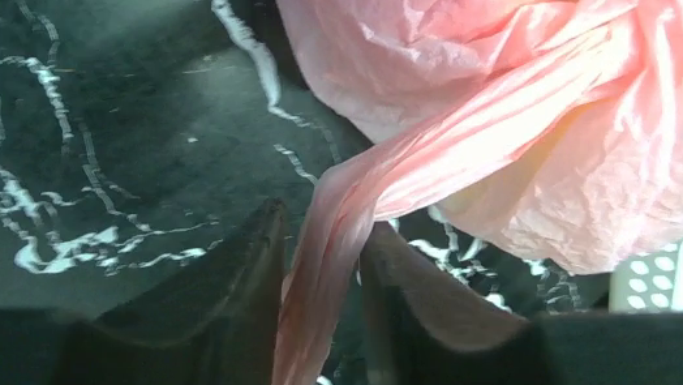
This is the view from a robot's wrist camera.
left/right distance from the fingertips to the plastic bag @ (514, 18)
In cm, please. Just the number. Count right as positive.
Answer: 4.7
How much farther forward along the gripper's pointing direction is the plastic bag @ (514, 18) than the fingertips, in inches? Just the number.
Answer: 1.1
